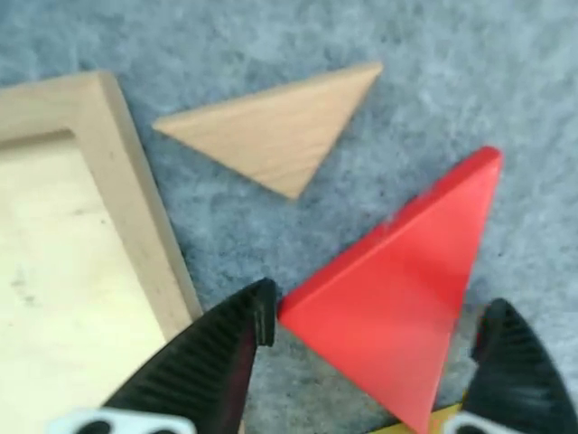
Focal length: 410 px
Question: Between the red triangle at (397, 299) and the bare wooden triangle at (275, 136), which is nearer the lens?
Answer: the bare wooden triangle

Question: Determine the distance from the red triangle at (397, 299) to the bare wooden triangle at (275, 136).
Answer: 2.1 inches

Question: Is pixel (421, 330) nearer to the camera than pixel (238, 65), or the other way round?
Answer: pixel (238, 65)

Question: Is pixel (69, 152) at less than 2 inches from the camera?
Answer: nope

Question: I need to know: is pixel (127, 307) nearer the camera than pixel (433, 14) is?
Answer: nope

